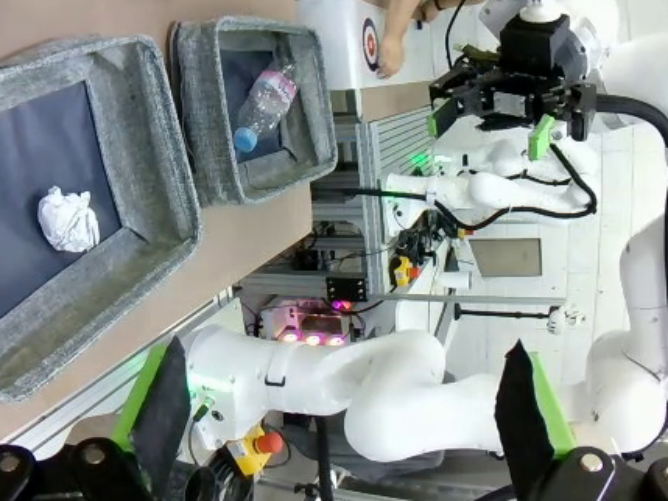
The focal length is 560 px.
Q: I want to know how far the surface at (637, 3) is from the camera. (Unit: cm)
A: The distance from the camera to the surface at (637, 3) is 201.5 cm.
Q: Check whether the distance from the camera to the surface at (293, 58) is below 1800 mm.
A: Yes.
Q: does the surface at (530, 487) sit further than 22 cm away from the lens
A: No.
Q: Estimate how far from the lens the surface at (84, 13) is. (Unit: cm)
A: Measured from the camera, the surface at (84, 13) is 54.6 cm away.
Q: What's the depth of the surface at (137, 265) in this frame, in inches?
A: The surface at (137, 265) lies at roughly 23.7 in from the camera.
